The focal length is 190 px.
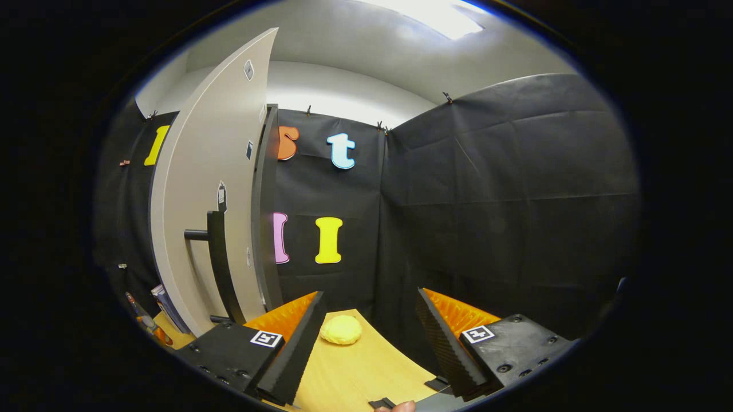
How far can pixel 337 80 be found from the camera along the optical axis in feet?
3.67

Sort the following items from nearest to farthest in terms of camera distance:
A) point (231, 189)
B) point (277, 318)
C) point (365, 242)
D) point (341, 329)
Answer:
1. point (277, 318)
2. point (231, 189)
3. point (341, 329)
4. point (365, 242)

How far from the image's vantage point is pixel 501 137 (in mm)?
471

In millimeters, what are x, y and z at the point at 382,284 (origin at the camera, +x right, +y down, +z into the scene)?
(86, 499, 1012)

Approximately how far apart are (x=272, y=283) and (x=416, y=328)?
75.4 cm

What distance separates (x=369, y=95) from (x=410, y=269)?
1459 mm

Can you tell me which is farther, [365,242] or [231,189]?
[365,242]

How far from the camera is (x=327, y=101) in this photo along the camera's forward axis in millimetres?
1056

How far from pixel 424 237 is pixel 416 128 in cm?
62.7

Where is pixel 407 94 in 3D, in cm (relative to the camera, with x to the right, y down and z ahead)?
(39.8, -131.5, 147.6)

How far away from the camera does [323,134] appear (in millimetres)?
931

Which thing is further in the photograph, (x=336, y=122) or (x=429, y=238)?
(x=336, y=122)

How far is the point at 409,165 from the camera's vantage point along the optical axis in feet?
2.93

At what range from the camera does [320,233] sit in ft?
2.99

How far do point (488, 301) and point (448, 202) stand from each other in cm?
47.0

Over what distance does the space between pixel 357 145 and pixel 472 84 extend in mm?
1435

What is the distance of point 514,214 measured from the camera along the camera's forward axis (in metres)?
0.45

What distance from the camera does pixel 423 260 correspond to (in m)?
0.77

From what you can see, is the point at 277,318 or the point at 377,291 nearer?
the point at 277,318

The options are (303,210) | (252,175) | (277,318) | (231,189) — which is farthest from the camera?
(303,210)

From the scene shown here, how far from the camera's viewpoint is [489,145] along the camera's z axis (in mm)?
520

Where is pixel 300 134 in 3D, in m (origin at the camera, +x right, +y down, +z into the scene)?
(-0.358, -0.462, 0.864)

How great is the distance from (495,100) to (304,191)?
3.207ft
